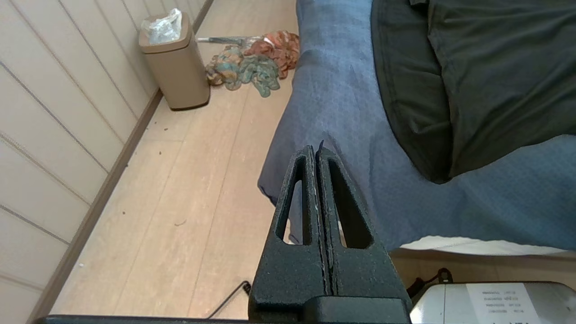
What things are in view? Bed, dark clothing, small bin, crumpled cloths, black gripper, wooden floor.
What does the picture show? A black gripper points over a wooden floor beside a bed with blue bedding and dark clothing on it, with a small bin and crumpled cloths near the wall.
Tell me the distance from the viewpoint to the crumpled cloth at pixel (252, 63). It's 154.5 cm away.
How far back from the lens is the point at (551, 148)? 32.0 cm.
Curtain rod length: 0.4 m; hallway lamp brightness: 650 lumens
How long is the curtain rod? The curtain rod is 0.4 m long.
